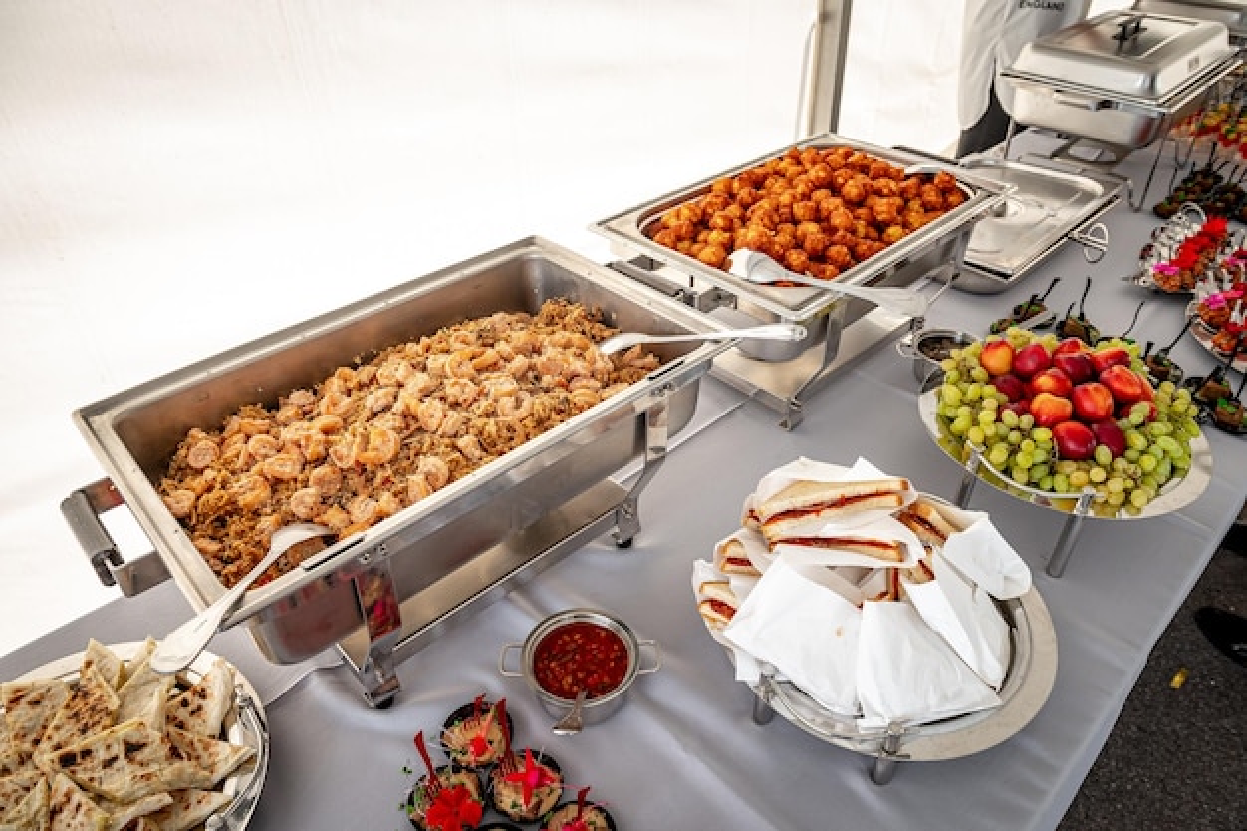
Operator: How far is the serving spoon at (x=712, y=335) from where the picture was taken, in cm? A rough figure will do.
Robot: About 98 centimeters
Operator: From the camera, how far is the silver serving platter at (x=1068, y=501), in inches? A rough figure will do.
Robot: About 38 inches
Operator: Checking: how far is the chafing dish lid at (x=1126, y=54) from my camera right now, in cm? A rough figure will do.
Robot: About 169 centimeters
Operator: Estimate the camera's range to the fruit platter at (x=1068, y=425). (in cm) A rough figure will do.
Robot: About 98 centimeters
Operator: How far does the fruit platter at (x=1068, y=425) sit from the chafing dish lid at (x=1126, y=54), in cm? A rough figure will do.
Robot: About 108 centimeters
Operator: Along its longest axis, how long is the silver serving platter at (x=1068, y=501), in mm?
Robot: About 294 millimeters
